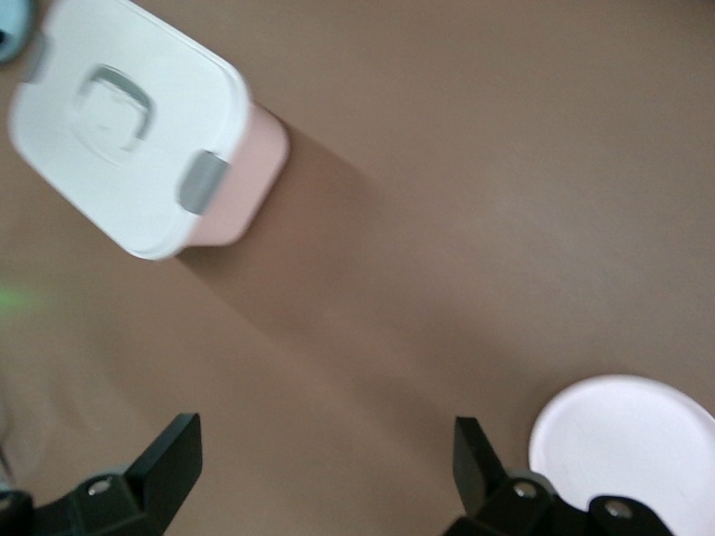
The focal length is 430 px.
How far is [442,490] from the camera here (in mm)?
512

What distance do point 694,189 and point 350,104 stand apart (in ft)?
1.309

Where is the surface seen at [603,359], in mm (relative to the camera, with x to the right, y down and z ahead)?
(258, 95, 455)

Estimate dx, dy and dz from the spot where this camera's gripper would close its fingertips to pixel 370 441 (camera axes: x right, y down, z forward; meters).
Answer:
(0.023, 0.158, 0.383)

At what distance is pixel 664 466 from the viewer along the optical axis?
1.411 feet

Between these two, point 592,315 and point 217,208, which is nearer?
point 592,315

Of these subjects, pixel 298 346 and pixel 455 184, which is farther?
pixel 298 346

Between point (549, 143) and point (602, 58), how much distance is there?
0.339ft

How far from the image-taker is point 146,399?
2.228ft

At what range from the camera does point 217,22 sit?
0.649 meters

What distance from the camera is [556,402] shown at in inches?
18.14

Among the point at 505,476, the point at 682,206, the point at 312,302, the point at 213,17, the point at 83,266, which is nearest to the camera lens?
the point at 505,476

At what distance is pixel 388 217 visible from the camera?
1.786ft

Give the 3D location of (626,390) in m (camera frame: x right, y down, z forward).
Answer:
(0.274, 0.124, 0.441)

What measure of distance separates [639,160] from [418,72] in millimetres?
271

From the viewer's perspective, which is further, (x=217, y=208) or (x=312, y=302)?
(x=312, y=302)

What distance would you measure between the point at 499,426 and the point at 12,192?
932 mm

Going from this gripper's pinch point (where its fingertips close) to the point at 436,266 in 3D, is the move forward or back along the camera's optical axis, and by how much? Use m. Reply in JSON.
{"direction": "forward", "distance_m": 0.358}

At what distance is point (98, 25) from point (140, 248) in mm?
270

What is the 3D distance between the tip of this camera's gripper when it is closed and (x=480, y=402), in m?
0.379

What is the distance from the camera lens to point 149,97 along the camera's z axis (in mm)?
473

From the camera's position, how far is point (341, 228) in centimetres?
56.7

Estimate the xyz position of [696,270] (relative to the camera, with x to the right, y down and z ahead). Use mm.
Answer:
(336, 1, 428)

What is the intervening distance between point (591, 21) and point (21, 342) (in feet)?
3.339

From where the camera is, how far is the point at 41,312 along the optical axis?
2.529 ft

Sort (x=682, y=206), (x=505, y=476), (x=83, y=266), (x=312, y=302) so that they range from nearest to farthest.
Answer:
(x=505, y=476) → (x=682, y=206) → (x=312, y=302) → (x=83, y=266)

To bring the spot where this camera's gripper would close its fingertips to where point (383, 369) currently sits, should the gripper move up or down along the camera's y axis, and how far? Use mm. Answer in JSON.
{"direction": "down", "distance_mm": 65}
